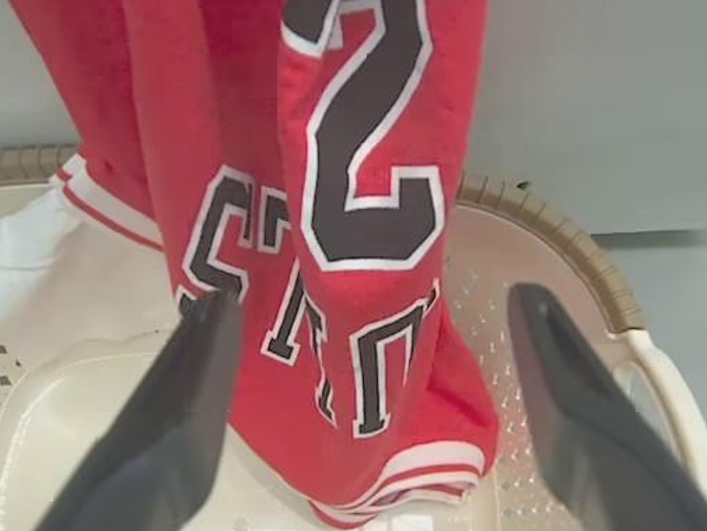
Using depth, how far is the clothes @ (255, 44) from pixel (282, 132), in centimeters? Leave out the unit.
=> 2.1
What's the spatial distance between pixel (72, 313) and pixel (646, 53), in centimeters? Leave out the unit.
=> 24.1
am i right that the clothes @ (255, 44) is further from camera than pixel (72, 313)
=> No.
